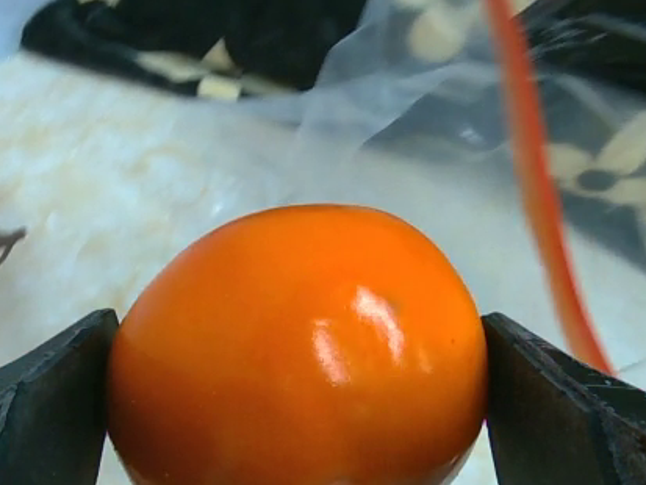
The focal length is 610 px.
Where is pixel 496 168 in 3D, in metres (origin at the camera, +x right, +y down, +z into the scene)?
(0.166, -0.071, 0.594)

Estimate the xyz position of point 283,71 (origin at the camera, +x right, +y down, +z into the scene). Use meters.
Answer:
(-0.034, -0.148, 0.529)

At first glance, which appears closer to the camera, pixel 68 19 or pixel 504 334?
pixel 504 334

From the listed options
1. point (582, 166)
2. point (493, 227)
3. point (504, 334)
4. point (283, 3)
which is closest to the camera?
point (504, 334)

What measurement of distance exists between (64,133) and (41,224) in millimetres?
89

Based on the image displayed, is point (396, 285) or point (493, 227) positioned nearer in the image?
point (396, 285)

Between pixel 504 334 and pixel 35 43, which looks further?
pixel 35 43

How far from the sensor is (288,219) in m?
0.12

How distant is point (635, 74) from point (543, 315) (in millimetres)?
338

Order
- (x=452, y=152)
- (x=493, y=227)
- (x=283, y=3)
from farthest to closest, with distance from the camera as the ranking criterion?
(x=452, y=152)
(x=493, y=227)
(x=283, y=3)

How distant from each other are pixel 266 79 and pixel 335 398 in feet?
1.57

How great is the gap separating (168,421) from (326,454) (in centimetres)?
2.8

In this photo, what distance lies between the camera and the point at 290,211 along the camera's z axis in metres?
0.12

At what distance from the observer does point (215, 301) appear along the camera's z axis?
0.11 metres

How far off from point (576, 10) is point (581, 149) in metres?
0.32

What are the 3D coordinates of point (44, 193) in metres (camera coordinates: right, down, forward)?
(-0.211, -0.037, 0.454)

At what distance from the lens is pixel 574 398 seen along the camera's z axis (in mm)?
95

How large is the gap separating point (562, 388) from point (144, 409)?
0.07 meters

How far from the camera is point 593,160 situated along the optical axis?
504 mm

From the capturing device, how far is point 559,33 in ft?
0.69

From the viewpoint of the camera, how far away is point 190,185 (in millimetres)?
492

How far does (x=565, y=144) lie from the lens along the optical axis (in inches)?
19.71

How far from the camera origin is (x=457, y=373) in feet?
0.37
